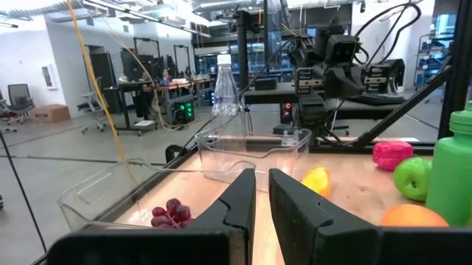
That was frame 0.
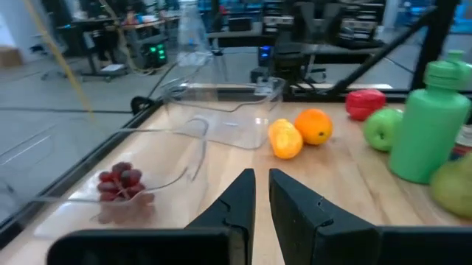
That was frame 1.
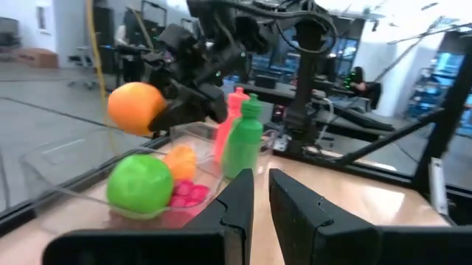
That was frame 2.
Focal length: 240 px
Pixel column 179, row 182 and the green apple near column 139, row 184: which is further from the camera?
That's pixel column 179, row 182.
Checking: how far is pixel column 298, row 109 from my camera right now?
I'd estimate 69.6cm.
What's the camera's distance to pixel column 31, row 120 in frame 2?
Roughly 276.2cm from the viewpoint.
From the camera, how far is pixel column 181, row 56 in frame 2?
I'd say 33.3cm.
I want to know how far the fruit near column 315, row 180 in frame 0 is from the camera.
Approximately 44.9cm.
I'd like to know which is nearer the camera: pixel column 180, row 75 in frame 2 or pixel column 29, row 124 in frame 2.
The closer one is pixel column 180, row 75 in frame 2.
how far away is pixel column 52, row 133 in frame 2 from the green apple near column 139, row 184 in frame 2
Roughly 294.4cm.
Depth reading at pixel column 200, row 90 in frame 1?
Close to 50.7cm.
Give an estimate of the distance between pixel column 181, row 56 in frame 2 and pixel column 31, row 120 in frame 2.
Just about 337.1cm.
